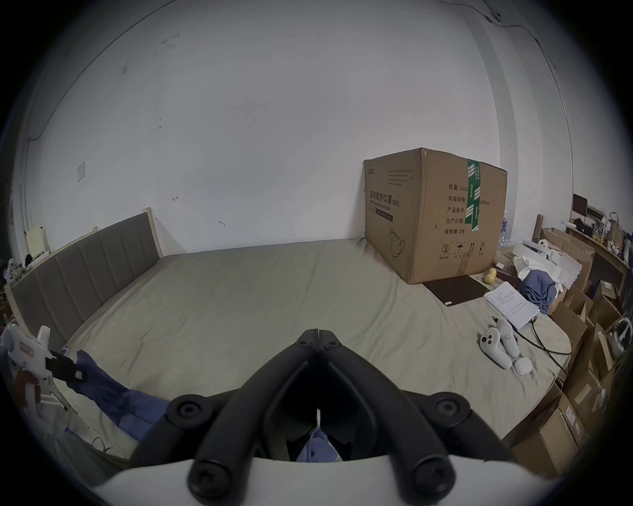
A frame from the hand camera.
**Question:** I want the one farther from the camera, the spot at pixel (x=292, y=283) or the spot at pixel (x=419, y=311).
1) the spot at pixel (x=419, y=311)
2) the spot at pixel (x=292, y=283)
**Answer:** 2) the spot at pixel (x=292, y=283)

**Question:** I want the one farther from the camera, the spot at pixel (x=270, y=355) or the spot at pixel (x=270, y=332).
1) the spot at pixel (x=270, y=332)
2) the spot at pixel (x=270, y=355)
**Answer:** 1) the spot at pixel (x=270, y=332)

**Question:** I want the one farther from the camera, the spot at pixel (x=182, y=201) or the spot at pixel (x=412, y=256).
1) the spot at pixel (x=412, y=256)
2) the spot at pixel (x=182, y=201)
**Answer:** 2) the spot at pixel (x=182, y=201)

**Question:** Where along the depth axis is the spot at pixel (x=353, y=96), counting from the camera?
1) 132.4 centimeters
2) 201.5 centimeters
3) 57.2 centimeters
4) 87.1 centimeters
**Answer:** 4) 87.1 centimeters

